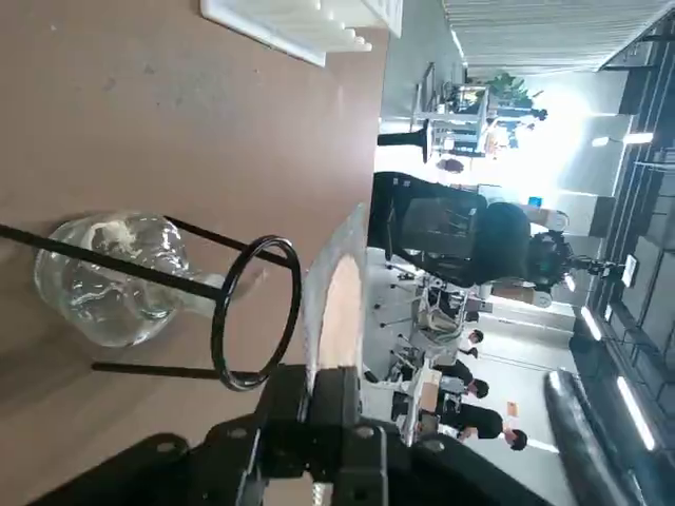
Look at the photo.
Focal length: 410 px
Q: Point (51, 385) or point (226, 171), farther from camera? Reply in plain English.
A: Ranking point (51, 385) and point (226, 171) by depth, the farther comes out as point (226, 171).
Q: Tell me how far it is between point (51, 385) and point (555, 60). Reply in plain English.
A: A straight line from point (51, 385) to point (555, 60) would be 676.1 centimeters long.
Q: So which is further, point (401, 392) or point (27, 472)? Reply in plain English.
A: Depth comparison of point (401, 392) and point (27, 472): the farther is point (401, 392).
